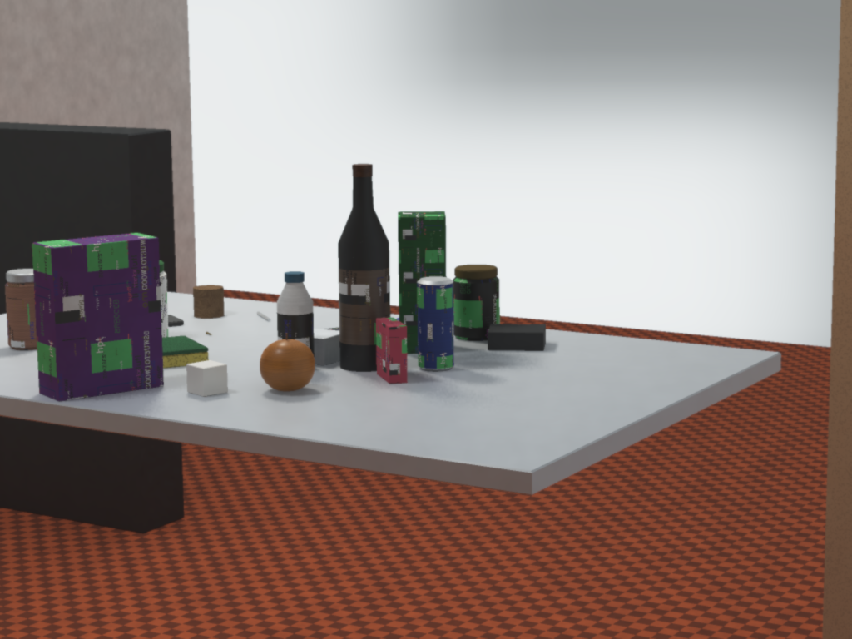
1. I want to know how far the cylinder near (208, 301) is from the spot at pixel (83, 336). Reply in plain English.
That's roughly 62 cm.
2. The box near (97, 315) is how far from the camera? Reply in plain English.
Roughly 262 cm.
3. Give me the direct distance from the spot at pixel (166, 332) to the block near (207, 378). Reply in plain English.
Roughly 41 cm in a straight line.
